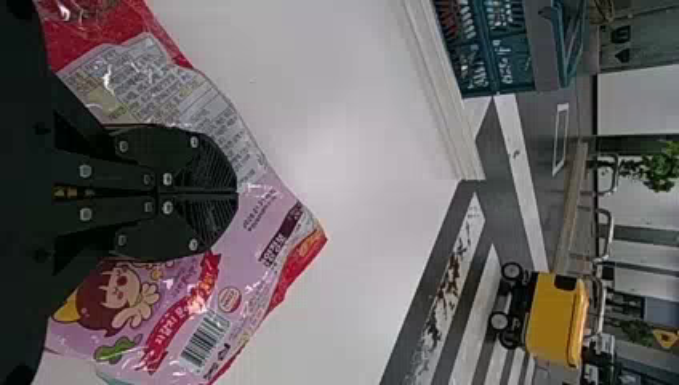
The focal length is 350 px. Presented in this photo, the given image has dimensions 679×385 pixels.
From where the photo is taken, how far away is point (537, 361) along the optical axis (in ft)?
17.105

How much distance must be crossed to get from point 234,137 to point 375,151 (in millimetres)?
199

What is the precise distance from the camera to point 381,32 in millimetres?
410

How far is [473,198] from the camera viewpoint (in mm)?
2745

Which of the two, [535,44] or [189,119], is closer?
[189,119]

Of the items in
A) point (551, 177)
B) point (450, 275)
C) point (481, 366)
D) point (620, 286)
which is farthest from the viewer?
point (620, 286)

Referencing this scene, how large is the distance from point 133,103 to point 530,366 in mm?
6068

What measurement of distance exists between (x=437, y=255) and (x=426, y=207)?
1906mm

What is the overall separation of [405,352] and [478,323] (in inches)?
51.14

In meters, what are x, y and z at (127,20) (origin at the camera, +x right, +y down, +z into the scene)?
(-0.131, -0.103, 0.207)

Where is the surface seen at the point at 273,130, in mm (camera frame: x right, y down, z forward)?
(-62, -52, 299)

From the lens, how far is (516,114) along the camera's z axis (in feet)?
11.753

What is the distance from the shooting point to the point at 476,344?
304.0cm

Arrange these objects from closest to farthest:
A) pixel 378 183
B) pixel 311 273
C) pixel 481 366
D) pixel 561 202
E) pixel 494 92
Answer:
1. pixel 311 273
2. pixel 378 183
3. pixel 494 92
4. pixel 481 366
5. pixel 561 202

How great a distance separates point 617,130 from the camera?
28.958 feet

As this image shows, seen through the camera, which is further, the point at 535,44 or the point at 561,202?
the point at 561,202

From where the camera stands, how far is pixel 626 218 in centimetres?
1011.7

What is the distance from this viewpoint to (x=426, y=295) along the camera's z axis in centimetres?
222.9

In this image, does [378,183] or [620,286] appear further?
[620,286]

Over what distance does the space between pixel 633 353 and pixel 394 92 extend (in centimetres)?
1440.2

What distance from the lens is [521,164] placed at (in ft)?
12.632

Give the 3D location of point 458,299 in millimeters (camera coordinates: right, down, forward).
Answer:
(873, 829, 2661)

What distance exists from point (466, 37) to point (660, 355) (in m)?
14.437
